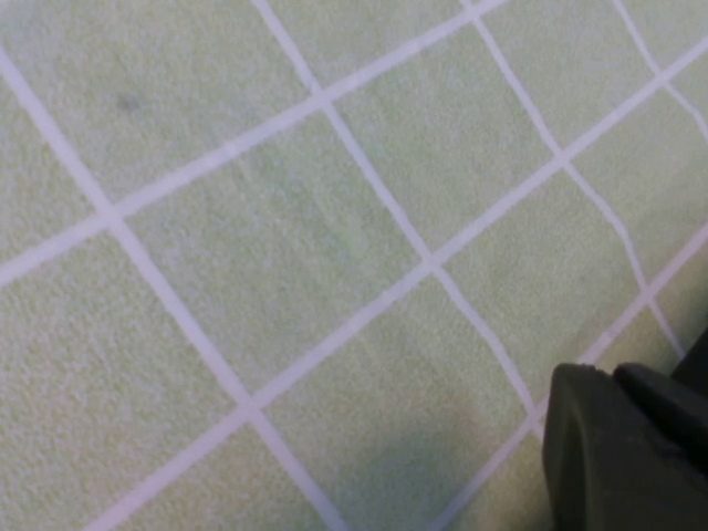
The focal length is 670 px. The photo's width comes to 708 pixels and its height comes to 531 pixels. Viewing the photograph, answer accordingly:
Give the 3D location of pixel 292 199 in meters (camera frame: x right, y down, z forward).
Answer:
(-0.011, -0.014, 0.125)

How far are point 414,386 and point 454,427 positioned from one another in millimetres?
12

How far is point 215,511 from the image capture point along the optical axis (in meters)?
0.11

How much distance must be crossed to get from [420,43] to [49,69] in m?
0.08

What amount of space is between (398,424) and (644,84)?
11.5 centimetres

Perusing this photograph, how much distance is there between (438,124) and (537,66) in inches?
1.38

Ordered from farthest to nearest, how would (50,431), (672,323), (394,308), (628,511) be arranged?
1. (672,323)
2. (394,308)
3. (50,431)
4. (628,511)

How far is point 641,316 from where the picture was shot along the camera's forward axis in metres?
0.16

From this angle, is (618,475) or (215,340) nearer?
(618,475)

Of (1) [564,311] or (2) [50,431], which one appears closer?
(2) [50,431]

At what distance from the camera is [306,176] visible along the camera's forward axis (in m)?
0.13

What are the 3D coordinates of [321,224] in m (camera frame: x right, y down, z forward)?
(-0.005, -0.010, 0.126)

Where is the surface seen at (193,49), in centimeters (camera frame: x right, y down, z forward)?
(-2.8, -4.1, 12.2)

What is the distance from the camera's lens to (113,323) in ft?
0.35

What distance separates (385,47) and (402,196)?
33 millimetres

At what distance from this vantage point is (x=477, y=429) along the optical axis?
0.13 meters

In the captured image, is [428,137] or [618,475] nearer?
[618,475]

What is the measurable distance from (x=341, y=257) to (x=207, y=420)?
3.9 centimetres

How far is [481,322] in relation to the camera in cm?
13.7

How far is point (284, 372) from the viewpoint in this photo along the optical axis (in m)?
0.12

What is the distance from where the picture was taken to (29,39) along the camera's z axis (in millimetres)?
110

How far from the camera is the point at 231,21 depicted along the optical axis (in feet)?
0.41

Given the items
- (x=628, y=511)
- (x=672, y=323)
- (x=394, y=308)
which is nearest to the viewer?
(x=628, y=511)
